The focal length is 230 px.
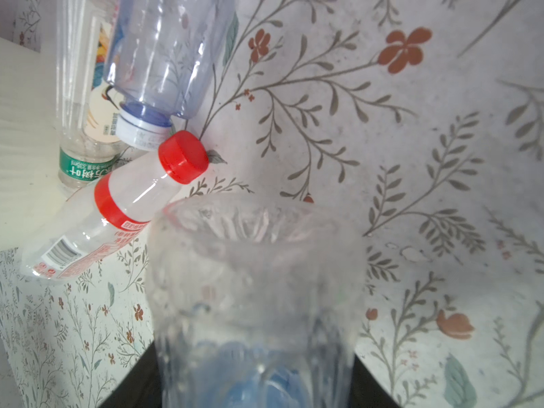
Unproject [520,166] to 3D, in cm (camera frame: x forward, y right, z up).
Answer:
(9.6, 9.3, 1.3)

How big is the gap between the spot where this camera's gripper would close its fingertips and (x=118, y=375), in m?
0.267

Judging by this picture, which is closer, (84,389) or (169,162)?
(169,162)

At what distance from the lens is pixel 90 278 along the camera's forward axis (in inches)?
10.21

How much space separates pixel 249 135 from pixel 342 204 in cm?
6.9

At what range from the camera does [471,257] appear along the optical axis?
4.14 inches

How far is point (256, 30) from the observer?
0.440 ft

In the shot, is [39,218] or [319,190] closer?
[319,190]

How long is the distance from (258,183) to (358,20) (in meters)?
0.092

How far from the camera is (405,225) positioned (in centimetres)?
11.4

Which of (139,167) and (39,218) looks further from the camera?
(39,218)

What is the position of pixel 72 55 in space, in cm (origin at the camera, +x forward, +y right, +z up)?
(12.7, -12.3, 8.6)

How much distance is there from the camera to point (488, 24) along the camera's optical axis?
0.094 metres

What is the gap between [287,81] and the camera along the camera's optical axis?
0.130 meters

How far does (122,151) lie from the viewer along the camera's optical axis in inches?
7.81

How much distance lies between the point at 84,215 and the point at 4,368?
29.12 inches

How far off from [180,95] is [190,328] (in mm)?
118

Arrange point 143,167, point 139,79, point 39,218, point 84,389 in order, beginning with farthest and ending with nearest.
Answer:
point 84,389, point 39,218, point 143,167, point 139,79

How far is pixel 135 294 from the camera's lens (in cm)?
21.9

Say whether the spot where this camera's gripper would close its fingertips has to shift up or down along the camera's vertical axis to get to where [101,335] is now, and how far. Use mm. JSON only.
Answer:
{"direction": "down", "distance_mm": 101}

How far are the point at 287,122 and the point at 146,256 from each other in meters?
0.172

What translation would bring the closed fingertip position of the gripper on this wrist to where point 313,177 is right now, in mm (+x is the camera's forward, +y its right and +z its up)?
(35, 33, 62)

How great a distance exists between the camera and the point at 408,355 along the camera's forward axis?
12.0 centimetres

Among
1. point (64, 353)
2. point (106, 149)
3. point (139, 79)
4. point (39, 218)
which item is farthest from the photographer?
point (64, 353)

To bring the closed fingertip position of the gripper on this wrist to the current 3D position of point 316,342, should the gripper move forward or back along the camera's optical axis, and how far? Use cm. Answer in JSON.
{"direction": "back", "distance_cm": 2.4}

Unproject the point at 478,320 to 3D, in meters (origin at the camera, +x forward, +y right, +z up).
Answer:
(0.106, 0.087, -0.046)

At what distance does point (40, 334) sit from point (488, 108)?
60.9cm
